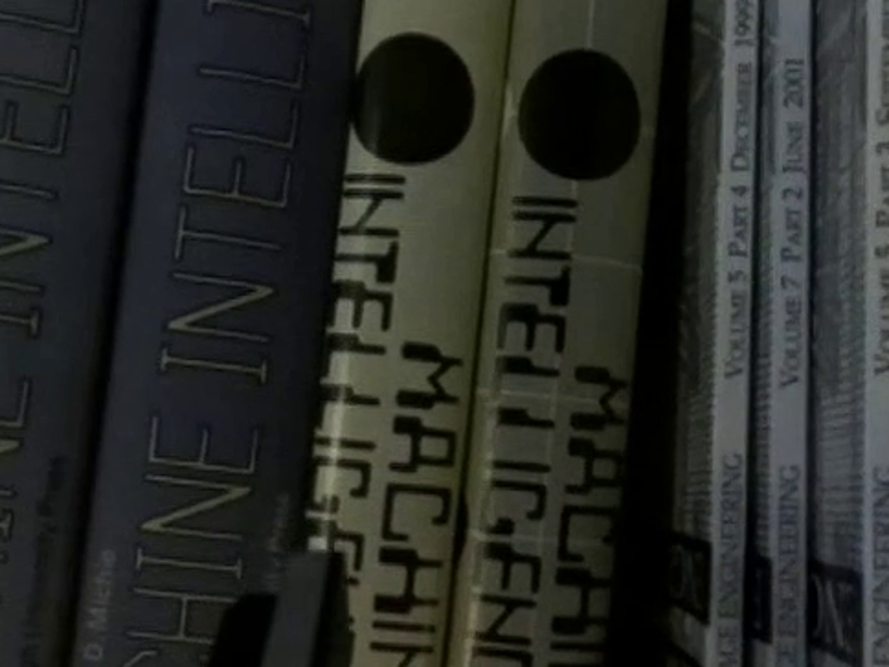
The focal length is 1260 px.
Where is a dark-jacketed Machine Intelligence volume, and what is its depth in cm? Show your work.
Location: (239, 247)
Endpoints: (126, 266), (328, 293)
Size in pixels = sqrt((328 - 126)^2 + (293 - 266)^2) = 204 px
Actual size: about 3.6 cm
Depth = focal length * actual size / size in pixels = 1260 * 3.6 / 204 = 22.2 cm
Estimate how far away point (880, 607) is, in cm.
19.4
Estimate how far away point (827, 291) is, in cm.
19.9
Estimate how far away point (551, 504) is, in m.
0.23
